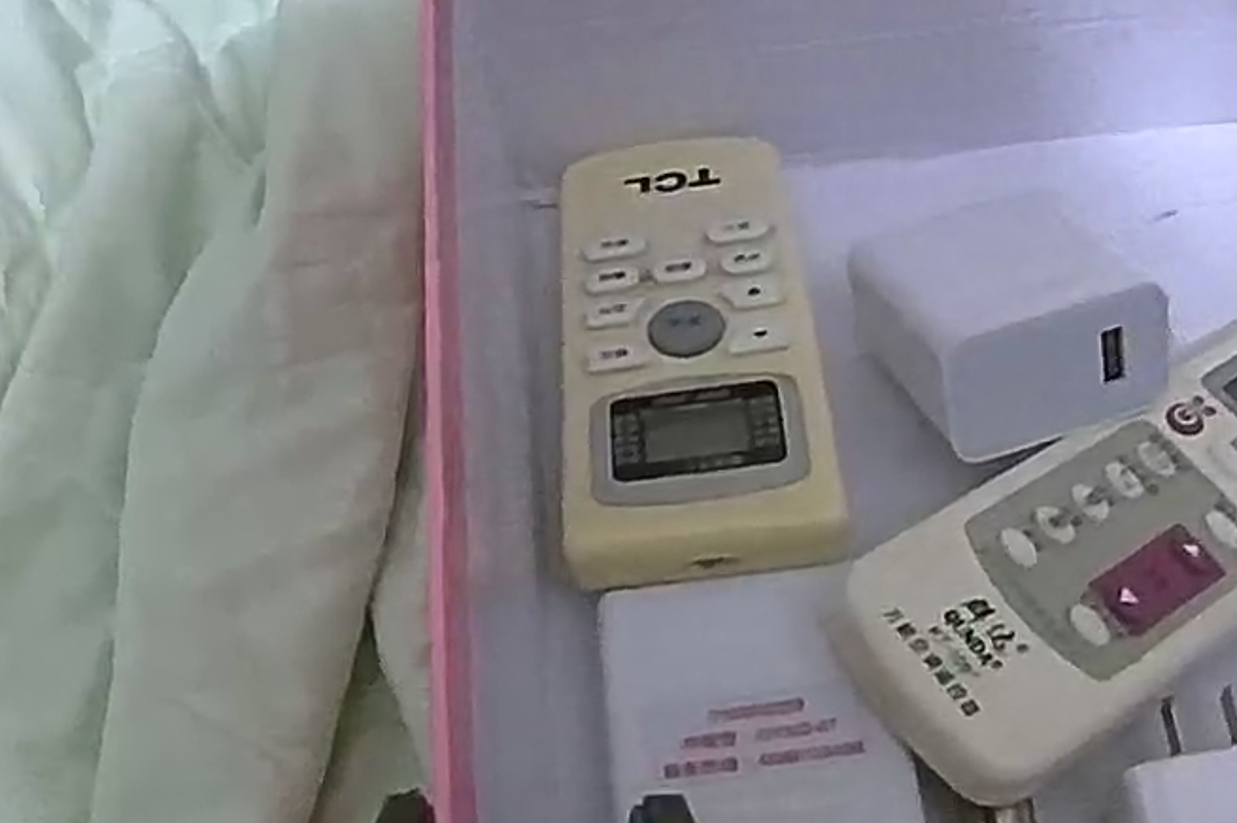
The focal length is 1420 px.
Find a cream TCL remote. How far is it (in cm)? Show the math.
Location: (699, 463)
Opposite edges: (562, 375), (815, 344)
Span in the image = sqrt((815 - 562)^2 + (375 - 344)^2) = 255 px
Physical span: about 5.2 cm
Distance from the camera = focal length * physical span / span in the image = 1420 * 5.2 / 255 = 29.0 cm
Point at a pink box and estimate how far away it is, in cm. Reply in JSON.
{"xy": [1192, 2], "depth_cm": 28.9}
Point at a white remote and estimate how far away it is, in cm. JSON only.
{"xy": [1056, 599], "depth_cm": 23.4}
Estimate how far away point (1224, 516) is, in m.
0.24
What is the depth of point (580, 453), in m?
0.27
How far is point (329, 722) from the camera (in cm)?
27.8
